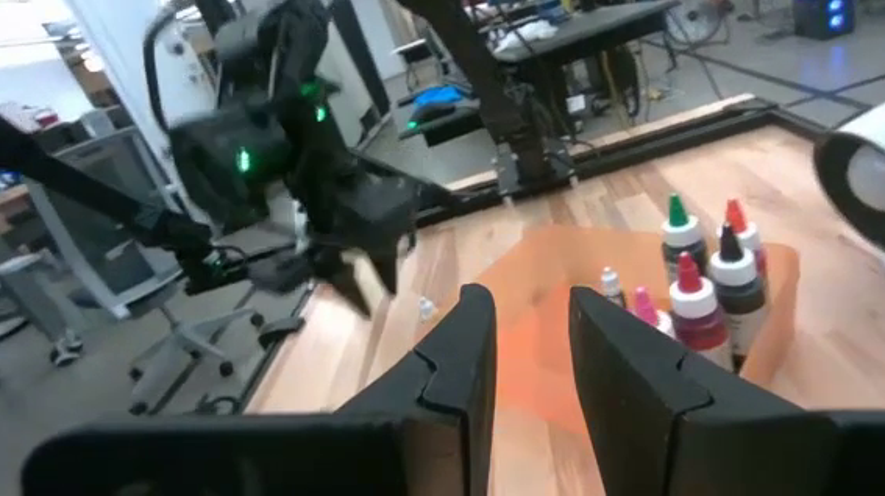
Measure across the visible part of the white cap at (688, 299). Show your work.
Real size ~ 2.6 cm
Edge pixels: (671, 303), (714, 295)
Size in the image = sqrt((714 - 671)**2 + (303 - 295)**2) = 44 px
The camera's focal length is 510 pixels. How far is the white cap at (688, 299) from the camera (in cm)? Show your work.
Distance from the camera = focal length * real size / size in the image = 510 * 2.6 / 44 = 30.1 cm
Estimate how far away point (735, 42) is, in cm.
455.7
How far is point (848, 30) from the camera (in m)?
3.846
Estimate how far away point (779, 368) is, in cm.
36.5
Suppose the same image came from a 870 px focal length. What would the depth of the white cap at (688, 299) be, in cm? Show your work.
Distance from the camera = focal length * real size / size in the image = 870 * 2.6 / 44 = 51.4 cm
